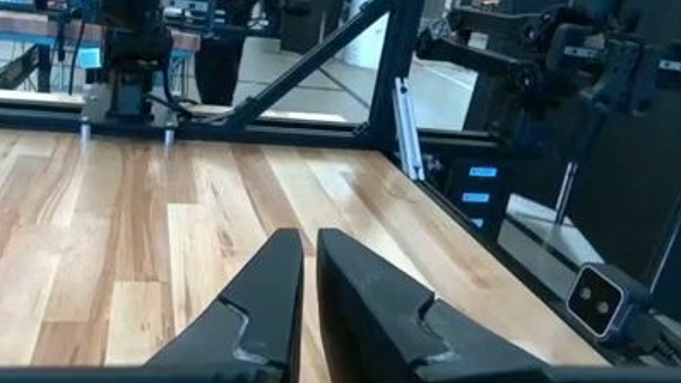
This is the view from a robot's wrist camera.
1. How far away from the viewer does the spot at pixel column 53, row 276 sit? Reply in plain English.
The camera is 40.1cm from the spot at pixel column 53, row 276.
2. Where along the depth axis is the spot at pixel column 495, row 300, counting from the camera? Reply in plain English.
About 50.3cm.
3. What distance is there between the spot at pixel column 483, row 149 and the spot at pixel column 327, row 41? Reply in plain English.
Roughly 30.4cm in a straight line.
